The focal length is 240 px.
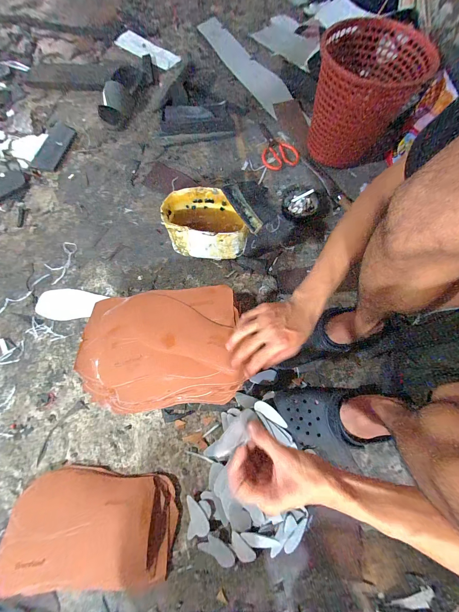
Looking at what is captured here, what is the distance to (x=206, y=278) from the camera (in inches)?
25.25

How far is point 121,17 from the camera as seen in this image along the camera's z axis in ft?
4.07

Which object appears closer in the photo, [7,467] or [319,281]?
[319,281]

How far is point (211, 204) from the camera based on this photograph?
0.61m

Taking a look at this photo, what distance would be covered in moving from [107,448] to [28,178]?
811 millimetres

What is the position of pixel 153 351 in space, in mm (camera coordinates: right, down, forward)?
(-140, 85, 450)

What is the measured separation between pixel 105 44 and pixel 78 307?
1148 mm

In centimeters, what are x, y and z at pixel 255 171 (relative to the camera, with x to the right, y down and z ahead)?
(7.9, -41.0, 74.6)

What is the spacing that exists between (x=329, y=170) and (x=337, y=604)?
1036mm

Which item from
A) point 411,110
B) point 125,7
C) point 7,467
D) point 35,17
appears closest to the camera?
point 7,467

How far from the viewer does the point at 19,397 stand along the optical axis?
548 mm

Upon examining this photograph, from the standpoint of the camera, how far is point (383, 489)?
11.65 inches

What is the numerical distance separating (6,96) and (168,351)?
1.15 metres

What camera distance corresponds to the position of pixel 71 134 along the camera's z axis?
2.629 ft

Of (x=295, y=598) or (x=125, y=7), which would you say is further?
(x=125, y=7)

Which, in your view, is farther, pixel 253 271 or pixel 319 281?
pixel 253 271

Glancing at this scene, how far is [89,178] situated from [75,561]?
91.4 centimetres

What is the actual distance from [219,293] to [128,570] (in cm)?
54.1

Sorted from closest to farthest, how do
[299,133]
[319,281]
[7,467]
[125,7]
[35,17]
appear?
1. [319,281]
2. [7,467]
3. [299,133]
4. [35,17]
5. [125,7]

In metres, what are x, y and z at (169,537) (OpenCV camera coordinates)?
(-0.116, 0.447, 0.471)

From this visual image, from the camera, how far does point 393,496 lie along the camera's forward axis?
291 millimetres

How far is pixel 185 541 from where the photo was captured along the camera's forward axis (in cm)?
47.2

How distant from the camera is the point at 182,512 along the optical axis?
0.48 m
